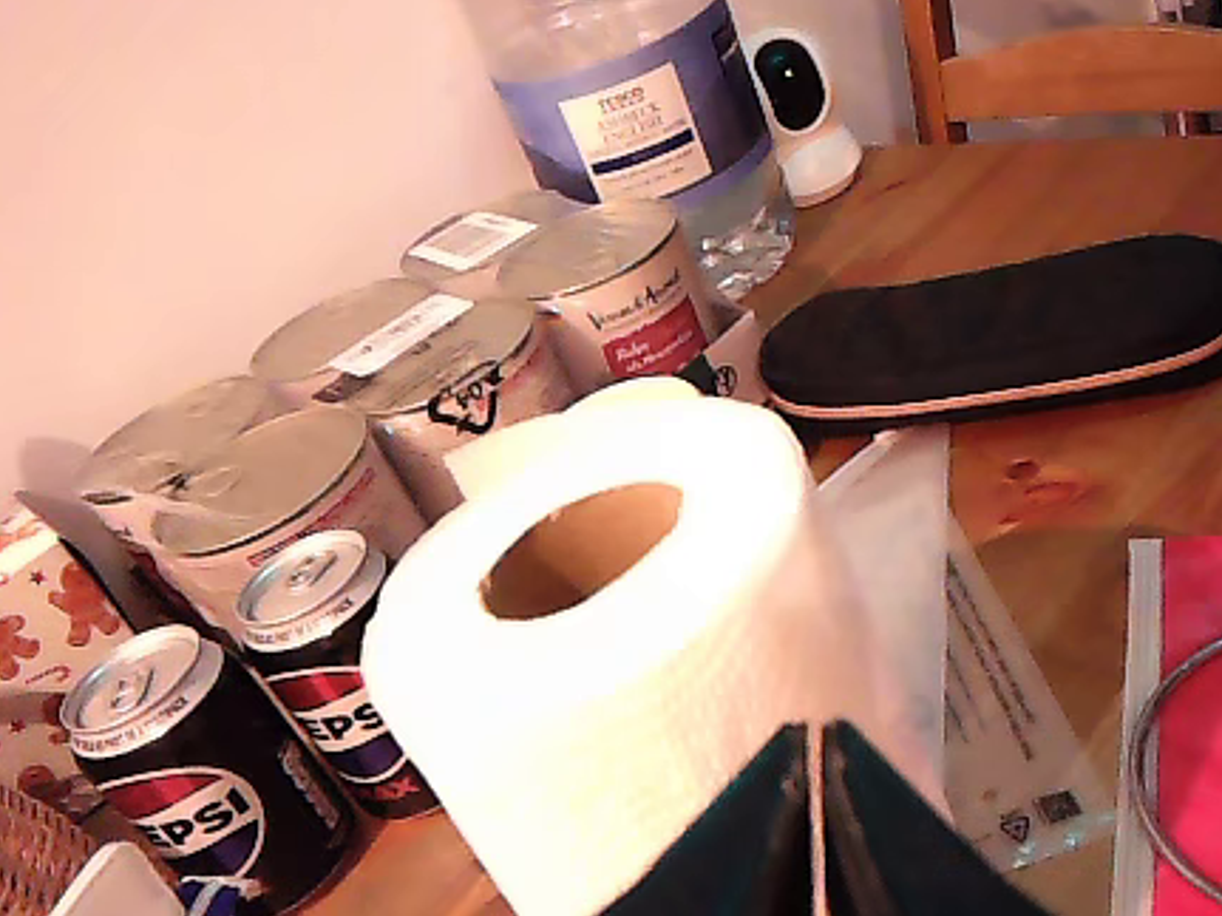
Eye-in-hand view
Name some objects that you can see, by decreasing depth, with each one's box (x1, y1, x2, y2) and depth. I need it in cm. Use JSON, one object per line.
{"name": "white security camera", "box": [746, 28, 862, 207], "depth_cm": 92.2}
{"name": "tin can", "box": [400, 190, 587, 301], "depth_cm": 72.4}
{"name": "tin can", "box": [499, 199, 720, 391], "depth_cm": 64.3}
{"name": "tin can", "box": [77, 377, 284, 598], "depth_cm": 61.7}
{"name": "tin can", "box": [340, 301, 576, 522], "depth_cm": 59.6}
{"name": "tin can", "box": [153, 406, 422, 638], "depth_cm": 56.5}
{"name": "tin can", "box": [238, 530, 437, 820], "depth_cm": 48.5}

